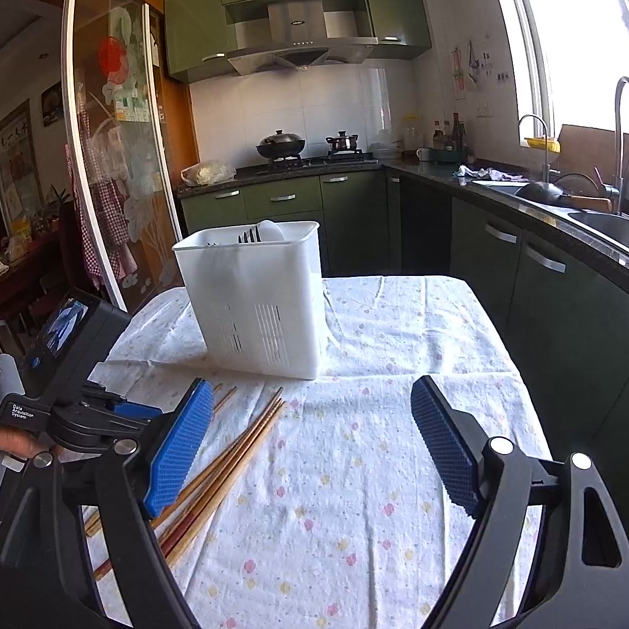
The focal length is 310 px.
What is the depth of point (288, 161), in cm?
191.7
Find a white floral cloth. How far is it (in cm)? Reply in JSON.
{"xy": [340, 527], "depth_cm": 18.7}
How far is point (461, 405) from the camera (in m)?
0.27
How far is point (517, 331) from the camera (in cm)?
66.0
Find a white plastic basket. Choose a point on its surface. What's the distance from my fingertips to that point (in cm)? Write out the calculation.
Where the fingertips would meet: at (310, 390), depth ≈ 12.9 cm
White plastic basket: at (255, 295), depth ≈ 29.0 cm
Ahead = object depth − fingertip depth = 29.0 − 12.9 = 16.1 cm
Right of the fingertips ≈ -5.0 cm
Down from the fingertips ≈ -4.5 cm
Straight-line distance = √(ahead² + right² + down²) = √(16.1² + (-5.0)² + (-4.5)²) = 17.4 cm
